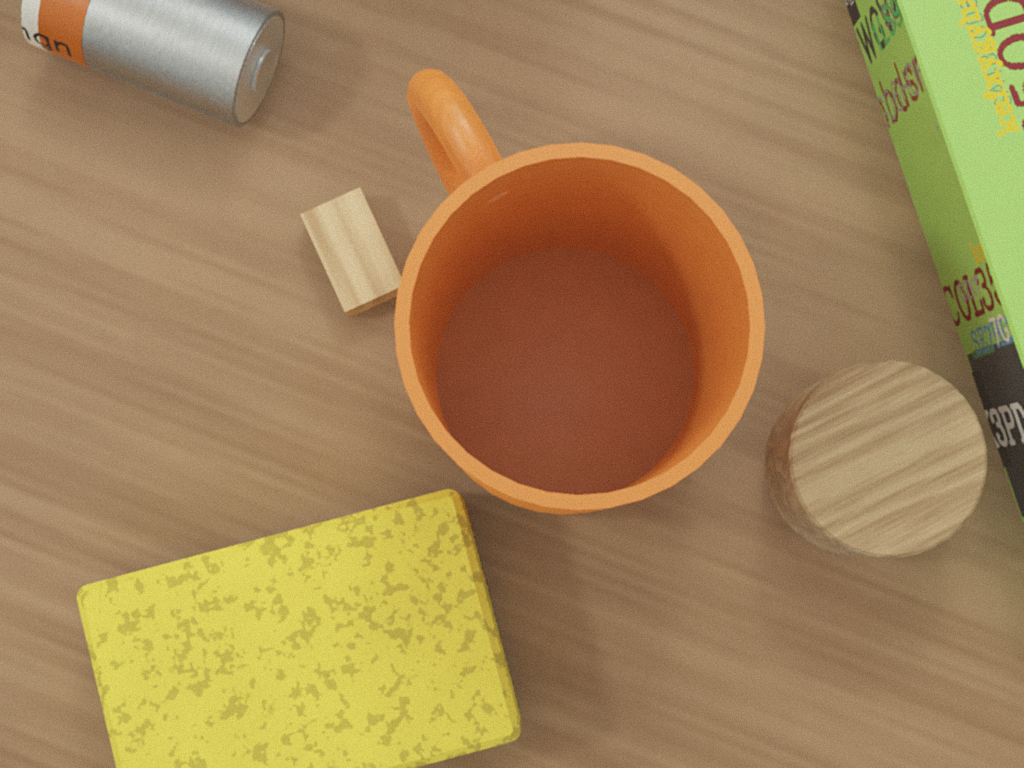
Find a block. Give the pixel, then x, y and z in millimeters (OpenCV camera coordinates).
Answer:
(353, 252), at (-42, -35, 402)

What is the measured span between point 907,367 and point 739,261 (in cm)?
8.5

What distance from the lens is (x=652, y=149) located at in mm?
415

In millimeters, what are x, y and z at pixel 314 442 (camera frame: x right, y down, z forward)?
(-54, 16, 408)

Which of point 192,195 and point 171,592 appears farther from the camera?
point 192,195

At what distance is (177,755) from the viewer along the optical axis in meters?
0.37

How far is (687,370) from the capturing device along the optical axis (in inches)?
15.96

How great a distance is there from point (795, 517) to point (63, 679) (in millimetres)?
199

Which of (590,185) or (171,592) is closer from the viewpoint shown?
(590,185)

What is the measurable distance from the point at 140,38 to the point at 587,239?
12.7 centimetres

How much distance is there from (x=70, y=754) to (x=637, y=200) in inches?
8.36

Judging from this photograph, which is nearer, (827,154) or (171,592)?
(171,592)

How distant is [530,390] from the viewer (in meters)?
0.41

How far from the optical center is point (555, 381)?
1.330ft

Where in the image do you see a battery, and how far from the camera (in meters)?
[169,47], 0.386 meters

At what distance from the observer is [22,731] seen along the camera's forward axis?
0.40 metres

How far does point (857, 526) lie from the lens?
1.206 feet

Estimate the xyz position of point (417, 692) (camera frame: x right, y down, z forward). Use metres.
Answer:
(-0.023, 0.076, 0.369)

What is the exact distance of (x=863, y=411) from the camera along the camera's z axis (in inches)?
14.57
